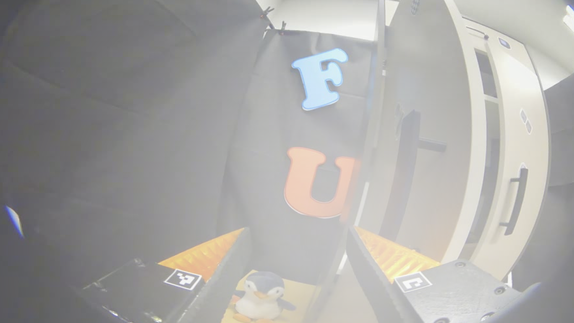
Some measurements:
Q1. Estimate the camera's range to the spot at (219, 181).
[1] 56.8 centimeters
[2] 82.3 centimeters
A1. 2

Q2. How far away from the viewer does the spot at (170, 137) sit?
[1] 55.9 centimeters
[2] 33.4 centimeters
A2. 1

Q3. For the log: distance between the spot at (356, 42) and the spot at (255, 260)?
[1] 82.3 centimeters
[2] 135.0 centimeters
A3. 2

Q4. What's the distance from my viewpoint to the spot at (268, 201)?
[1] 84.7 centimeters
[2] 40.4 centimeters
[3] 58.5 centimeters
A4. 1

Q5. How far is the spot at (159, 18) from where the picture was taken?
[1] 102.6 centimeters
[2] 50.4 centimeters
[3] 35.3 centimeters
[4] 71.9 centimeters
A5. 3

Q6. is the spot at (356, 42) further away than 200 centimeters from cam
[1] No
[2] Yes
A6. 1

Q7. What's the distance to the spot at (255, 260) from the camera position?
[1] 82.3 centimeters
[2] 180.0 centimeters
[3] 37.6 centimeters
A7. 1

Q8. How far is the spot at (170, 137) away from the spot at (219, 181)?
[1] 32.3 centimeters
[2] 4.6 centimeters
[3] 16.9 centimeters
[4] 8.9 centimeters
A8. 1

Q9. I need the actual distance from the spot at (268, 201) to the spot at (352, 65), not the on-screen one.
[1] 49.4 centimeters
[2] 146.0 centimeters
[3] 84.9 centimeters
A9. 3

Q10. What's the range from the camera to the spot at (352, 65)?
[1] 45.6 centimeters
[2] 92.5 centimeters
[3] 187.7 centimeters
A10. 2

